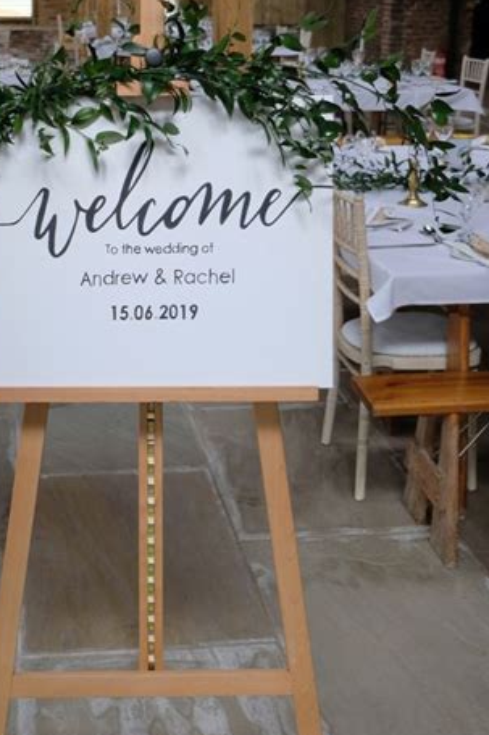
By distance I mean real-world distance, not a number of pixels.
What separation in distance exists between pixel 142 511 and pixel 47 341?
49 cm

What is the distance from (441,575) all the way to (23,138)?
1894 mm

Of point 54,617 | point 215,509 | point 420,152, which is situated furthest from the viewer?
point 420,152

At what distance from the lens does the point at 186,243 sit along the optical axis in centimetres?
221

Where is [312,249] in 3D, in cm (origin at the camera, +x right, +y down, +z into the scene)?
(12, -21, 223)

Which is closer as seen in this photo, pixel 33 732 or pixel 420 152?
pixel 33 732

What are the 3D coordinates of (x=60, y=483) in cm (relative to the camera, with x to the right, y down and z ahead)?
(-59, 37, 401)

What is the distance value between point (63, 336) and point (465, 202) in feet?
8.10

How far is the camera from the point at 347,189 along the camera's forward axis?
4.72m

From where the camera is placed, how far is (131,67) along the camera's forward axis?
7.14 ft

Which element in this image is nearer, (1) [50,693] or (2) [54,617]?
(1) [50,693]

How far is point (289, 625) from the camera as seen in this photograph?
235cm

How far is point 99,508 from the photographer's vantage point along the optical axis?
3.84 m

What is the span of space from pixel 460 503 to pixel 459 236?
843mm

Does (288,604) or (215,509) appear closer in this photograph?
(288,604)

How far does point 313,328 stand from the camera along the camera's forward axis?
2.24 meters

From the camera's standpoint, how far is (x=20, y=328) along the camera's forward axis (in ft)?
7.19

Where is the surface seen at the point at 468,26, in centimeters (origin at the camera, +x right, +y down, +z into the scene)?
(281, -427, 1579)

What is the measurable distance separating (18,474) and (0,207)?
0.48 m

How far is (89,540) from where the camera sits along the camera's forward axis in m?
3.63

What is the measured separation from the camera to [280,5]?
1990 centimetres

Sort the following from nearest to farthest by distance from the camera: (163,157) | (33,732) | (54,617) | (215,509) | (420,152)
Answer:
(163,157) < (33,732) < (54,617) < (215,509) < (420,152)

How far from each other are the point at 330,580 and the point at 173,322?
142cm
